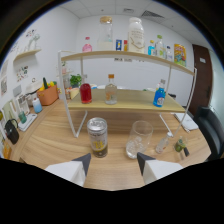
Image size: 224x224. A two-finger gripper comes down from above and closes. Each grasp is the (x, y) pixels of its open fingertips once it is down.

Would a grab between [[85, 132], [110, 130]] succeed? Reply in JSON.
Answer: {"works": true}

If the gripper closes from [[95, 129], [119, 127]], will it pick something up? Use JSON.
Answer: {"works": false, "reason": "finger_hits_object"}

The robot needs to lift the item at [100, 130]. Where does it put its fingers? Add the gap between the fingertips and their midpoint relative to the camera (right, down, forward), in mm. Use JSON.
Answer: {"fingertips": [[84, 132], [110, 130]], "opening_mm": 74, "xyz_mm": [-41, 54, 243]}

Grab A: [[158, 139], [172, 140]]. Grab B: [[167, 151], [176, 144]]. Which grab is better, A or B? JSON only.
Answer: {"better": "A", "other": "misses"}

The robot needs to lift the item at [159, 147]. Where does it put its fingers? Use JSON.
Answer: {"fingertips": [[159, 139], [172, 142]]}

